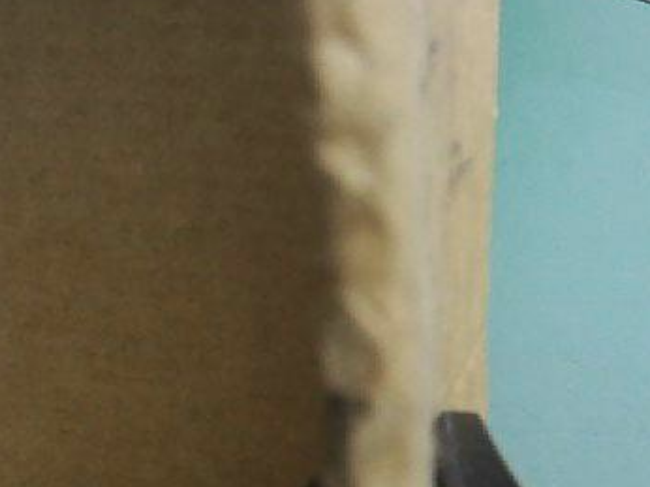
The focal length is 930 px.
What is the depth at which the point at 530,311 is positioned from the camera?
40.1cm

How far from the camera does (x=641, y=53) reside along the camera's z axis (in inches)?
17.81

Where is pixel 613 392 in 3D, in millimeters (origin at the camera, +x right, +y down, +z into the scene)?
(121, 62, 383)

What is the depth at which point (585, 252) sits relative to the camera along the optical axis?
0.410m

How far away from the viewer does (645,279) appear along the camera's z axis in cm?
40.2

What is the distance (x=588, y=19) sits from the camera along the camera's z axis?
464 millimetres

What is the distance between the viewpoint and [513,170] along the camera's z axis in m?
0.432

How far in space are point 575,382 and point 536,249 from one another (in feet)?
0.209

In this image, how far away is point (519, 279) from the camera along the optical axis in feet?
1.338

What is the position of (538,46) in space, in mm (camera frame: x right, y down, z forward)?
(107, -100, 460)

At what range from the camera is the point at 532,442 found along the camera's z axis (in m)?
0.377

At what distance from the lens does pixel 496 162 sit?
43.4cm

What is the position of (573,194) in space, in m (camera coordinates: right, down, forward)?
(0.115, -0.023, 0.423)
